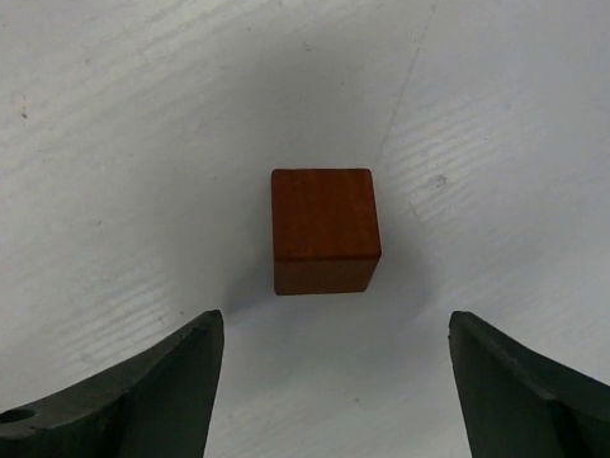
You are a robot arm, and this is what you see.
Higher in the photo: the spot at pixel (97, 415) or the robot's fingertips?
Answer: The robot's fingertips
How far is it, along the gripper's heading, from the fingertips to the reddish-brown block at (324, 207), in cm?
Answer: Around 0.9cm
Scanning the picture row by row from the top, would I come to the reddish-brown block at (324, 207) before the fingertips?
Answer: Yes
